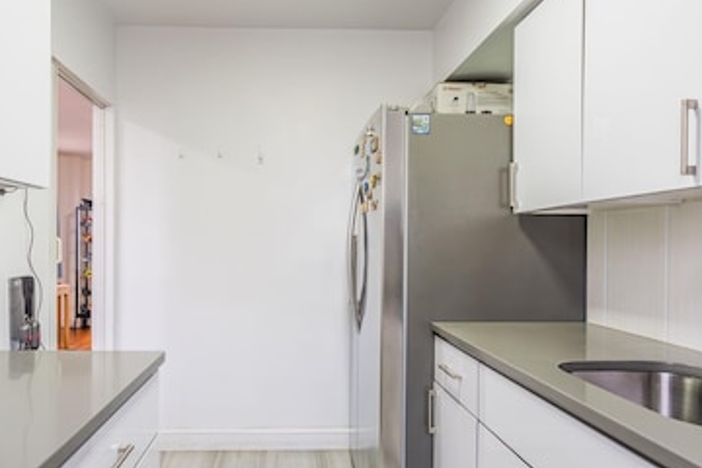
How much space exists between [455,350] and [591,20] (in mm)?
1145

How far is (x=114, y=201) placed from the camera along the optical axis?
3.06 metres

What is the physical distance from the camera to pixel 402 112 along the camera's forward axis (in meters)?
2.25

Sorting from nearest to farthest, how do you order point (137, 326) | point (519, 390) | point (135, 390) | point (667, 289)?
1. point (135, 390)
2. point (519, 390)
3. point (667, 289)
4. point (137, 326)

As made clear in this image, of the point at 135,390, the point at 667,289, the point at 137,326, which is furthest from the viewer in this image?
the point at 137,326

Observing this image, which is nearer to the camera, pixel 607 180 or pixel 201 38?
pixel 607 180

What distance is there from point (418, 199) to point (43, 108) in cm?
138

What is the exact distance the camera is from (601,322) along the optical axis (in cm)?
217

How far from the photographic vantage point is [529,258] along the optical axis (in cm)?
224

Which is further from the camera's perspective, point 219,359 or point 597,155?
point 219,359

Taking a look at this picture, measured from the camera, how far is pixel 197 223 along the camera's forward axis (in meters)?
3.18

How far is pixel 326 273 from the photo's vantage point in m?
3.26

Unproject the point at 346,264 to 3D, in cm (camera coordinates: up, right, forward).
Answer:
(-19, -5, 324)

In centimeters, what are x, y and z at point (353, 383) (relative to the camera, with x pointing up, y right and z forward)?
(-84, 0, 298)

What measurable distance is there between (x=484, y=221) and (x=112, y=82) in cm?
228

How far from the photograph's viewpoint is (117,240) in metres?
3.09

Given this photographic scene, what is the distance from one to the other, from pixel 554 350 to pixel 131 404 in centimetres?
124

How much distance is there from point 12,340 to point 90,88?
146cm

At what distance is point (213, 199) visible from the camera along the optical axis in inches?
126

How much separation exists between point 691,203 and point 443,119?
900mm

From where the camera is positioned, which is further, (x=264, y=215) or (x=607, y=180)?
(x=264, y=215)

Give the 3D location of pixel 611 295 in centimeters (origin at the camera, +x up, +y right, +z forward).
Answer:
(-24, 97, 212)

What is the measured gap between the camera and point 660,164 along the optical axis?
1.39 m
